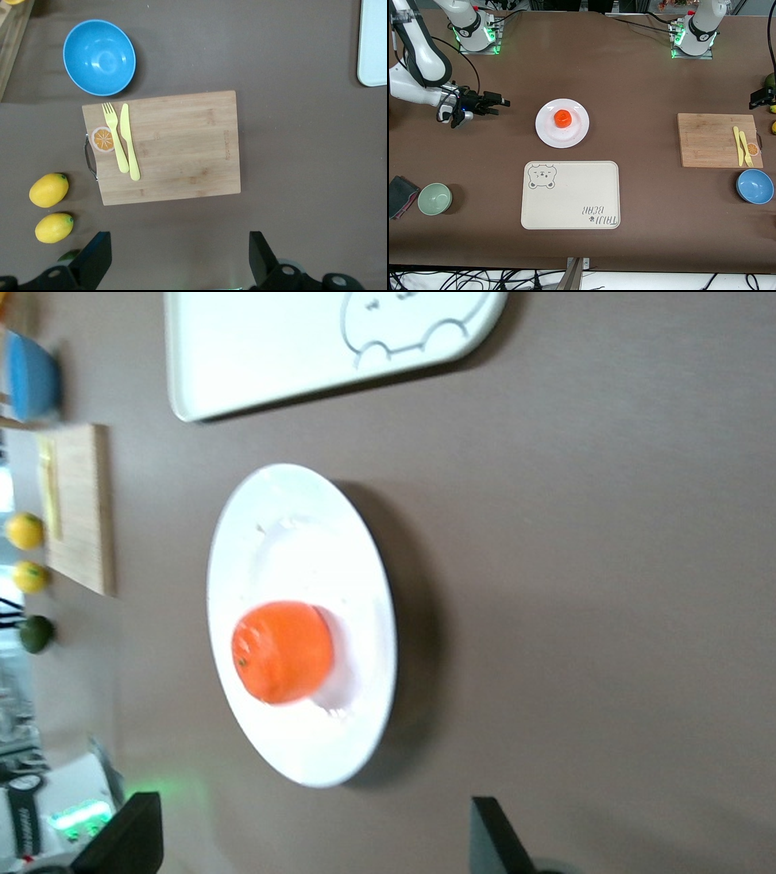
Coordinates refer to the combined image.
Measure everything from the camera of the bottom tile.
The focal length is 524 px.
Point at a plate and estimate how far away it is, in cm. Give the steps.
Pixel: (324, 534)
Edge pixels: (273, 464), (331, 786)
Span in pixels = sqrt((331 - 273)^2 + (786 - 464)^2) = 327 px
True span ≈ 22.1 cm
Distance = focal length * true span / span in pixels = 524 * 22.1 / 327 = 35.4 cm
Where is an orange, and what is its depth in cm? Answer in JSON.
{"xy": [281, 650], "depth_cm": 34.9}
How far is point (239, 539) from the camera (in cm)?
41.8
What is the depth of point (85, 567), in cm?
80.6
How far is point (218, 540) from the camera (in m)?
0.428
